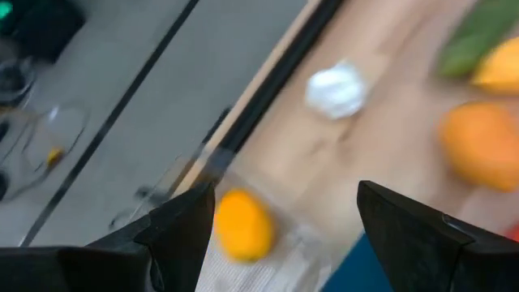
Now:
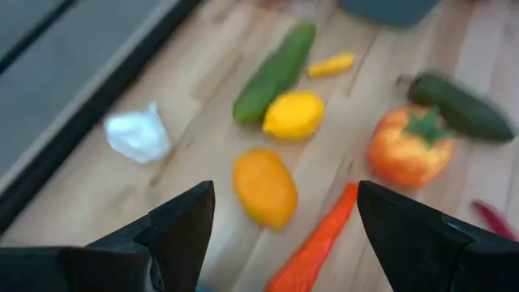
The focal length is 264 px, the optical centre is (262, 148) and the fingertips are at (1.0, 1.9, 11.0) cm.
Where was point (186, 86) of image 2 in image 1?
[370, 41]
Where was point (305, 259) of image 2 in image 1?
out of view
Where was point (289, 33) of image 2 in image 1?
out of view
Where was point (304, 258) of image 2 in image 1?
out of view
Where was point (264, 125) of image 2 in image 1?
[477, 78]
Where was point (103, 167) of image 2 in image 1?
[295, 123]
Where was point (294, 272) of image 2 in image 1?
out of view
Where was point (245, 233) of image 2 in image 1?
[451, 191]
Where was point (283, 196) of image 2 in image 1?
[508, 157]
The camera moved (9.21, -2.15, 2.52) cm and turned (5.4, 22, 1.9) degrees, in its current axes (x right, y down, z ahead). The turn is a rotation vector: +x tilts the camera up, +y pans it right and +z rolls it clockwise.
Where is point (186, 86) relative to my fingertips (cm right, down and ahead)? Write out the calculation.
Match in image 1: (370, 41)
Lens distortion: small
With the camera's turn undone = (370, 41) rotated by (-5.4, -22, -1.9) degrees = (259, 74)
Parallax in x = 259 − 186 = 73 px
Pixels from centre = 259 − 262 = -3 px
Depth = (focal length × move right − pixels from centre × move ahead) ÷ parallax = (264 × 9.21 − (-3) × 2.52) ÷ 73 = (2431.44 − (-7.56)) ÷ 73 = 2439 ÷ 73 = 33.4 cm
Right of the camera ≈ -9.7 cm
Down from the camera ≈ -8.0 cm
From the fingertips = (right, down, depth) − fingertips = (-9.7, -8.0, 33.4) − (1.0, 1.9, 11.0) = (-10.7, -9.9, 22.4) cm
Would the fingertips close on that exact spot? no
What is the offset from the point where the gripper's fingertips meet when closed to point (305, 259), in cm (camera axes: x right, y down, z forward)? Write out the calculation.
Match in image 1: out of view, so can't triangulate
Depth by eye ≈ 24.3 cm
Right of the camera = (x − centre x) × depth ÷ focal length = (305 − 262) × 24.3 ÷ 264 = 4.0 cm
Down from the camera = (y − centre y) × depth ÷ focal length = (259 − 148) × 24.3 ÷ 264 = 10.2 cm
From the fingertips = (right, down, depth) − fingertips = (4.0, 10.2, 24.3) − (1.0, 1.9, 11.0) = (3.0, 8.3, 13.3) cm
Would the fingertips close on that exact spot? no
